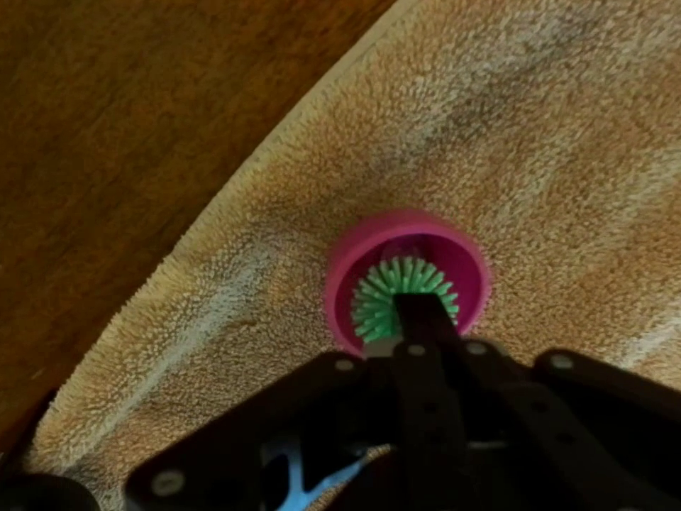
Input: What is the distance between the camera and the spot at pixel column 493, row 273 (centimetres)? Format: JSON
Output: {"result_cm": 22.1}
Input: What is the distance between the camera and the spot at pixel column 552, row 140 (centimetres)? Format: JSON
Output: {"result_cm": 19.9}
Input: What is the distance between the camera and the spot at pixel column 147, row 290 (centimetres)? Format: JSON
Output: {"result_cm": 19.6}
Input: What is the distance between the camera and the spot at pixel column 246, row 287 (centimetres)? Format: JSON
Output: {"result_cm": 21.3}
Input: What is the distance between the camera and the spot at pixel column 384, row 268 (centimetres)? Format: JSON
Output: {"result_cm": 18.2}
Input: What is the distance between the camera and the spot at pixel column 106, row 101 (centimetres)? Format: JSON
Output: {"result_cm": 18.3}
